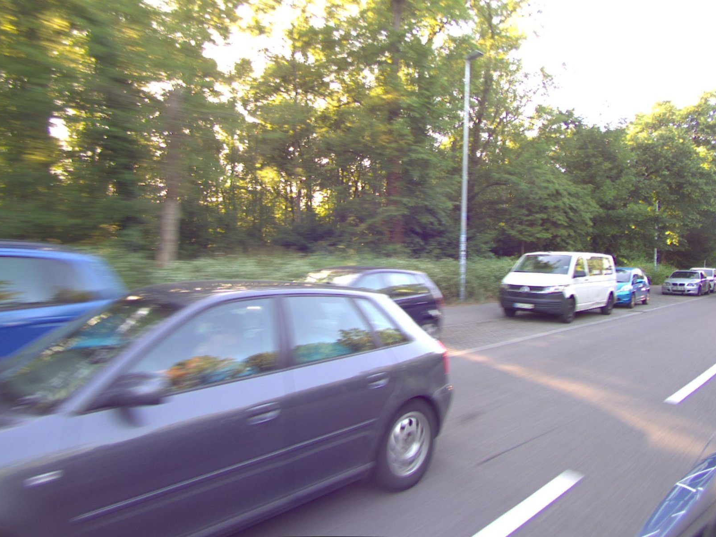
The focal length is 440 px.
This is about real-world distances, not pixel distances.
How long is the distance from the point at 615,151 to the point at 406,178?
14.7 meters

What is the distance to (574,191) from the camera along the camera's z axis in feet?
78.6

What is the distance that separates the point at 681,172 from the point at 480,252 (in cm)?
1804

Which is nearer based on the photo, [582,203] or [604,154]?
[582,203]

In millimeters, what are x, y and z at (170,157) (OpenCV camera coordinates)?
(-4244, -2427, 9819)

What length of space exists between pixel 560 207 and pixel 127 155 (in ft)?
65.4

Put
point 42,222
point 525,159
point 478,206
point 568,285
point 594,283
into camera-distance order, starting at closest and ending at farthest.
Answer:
point 42,222 → point 568,285 → point 594,283 → point 525,159 → point 478,206

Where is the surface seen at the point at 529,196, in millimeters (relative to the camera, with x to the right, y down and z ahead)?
(8391, -3421, 22276)

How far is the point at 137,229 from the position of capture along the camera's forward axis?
491 inches

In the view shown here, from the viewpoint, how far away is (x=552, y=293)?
12206 millimetres

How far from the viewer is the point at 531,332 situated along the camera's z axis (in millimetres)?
10340

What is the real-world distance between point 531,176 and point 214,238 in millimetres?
16621

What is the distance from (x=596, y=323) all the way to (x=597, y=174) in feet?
53.1

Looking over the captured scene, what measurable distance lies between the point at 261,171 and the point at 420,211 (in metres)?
10.4

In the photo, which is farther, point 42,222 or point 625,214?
point 625,214

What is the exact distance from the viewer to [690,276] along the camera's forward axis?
25.7 metres

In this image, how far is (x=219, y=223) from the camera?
2285 centimetres

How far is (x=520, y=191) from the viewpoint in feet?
71.6

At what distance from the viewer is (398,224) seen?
18.7 m

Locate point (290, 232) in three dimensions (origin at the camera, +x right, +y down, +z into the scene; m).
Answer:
(-2.87, -1.48, 18.70)

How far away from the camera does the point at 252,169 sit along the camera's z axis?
24135 mm

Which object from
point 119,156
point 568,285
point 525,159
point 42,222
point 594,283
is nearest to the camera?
point 42,222

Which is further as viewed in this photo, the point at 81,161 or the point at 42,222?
the point at 81,161
